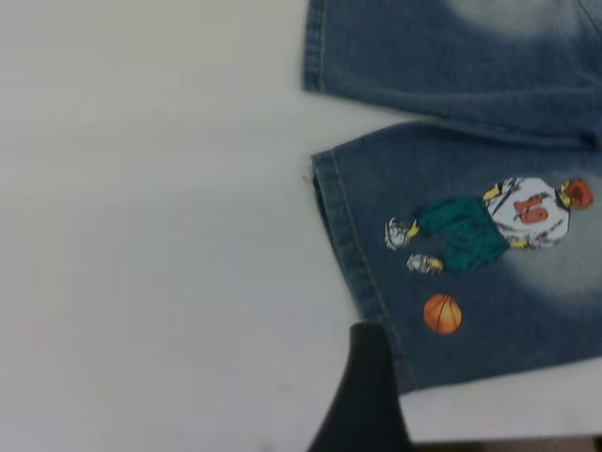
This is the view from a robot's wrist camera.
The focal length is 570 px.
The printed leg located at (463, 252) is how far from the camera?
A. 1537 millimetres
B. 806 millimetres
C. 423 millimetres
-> C
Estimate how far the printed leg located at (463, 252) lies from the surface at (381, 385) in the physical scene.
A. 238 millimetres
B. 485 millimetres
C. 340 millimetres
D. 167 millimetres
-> C
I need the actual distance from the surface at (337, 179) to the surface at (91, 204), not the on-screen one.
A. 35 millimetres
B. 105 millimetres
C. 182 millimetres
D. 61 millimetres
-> C
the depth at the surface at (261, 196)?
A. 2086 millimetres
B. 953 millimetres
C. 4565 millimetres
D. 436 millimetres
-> D
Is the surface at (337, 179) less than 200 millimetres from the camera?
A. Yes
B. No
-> B
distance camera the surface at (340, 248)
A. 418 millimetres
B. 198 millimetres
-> A
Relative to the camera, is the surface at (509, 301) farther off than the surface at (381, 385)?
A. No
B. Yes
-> B
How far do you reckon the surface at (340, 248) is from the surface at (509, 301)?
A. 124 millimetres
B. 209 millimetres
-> A
